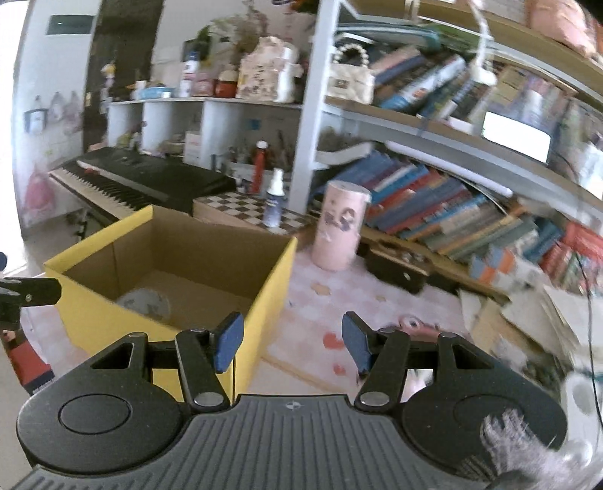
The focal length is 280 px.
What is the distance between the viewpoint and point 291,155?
34.79 inches

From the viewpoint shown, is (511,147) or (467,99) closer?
(511,147)

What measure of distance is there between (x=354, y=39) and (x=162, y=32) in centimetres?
128.9

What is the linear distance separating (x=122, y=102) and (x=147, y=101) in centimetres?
27.6

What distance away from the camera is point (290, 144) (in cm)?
90.4

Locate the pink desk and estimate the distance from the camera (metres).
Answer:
[312, 301], 0.457 metres

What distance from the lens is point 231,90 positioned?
0.74 metres

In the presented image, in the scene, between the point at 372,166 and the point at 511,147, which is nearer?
the point at 511,147

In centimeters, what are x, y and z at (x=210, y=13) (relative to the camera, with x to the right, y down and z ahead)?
(-37.2, -110.1, 92.5)

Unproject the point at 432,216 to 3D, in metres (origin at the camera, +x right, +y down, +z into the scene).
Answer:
(0.337, -0.081, 0.607)

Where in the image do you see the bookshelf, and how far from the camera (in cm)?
(452,211), 57.4 cm

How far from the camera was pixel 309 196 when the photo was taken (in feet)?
2.28

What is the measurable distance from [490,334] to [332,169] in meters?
0.55

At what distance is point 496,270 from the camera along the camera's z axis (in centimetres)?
50.7

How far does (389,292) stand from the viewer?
0.52 meters

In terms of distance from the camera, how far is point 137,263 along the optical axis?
1.313 ft

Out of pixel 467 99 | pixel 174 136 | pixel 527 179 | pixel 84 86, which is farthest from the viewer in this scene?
pixel 84 86

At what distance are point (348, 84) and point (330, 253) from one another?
1.235 ft

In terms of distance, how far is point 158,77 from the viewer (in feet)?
3.94
